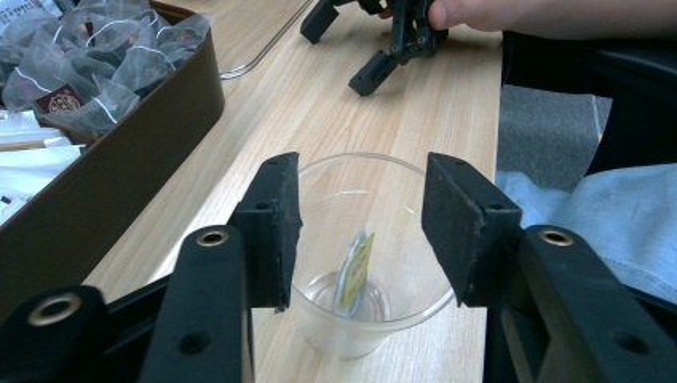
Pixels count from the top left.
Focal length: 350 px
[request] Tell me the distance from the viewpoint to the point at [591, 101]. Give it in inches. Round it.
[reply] About 55 inches
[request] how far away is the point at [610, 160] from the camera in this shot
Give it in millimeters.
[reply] About 394 millimeters
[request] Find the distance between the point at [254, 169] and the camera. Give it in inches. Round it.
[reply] About 10 inches
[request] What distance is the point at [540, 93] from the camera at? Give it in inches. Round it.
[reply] About 55 inches
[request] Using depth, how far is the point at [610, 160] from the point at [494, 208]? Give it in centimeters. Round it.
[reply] About 42 centimeters
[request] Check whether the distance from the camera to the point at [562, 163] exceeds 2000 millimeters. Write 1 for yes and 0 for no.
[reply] 0
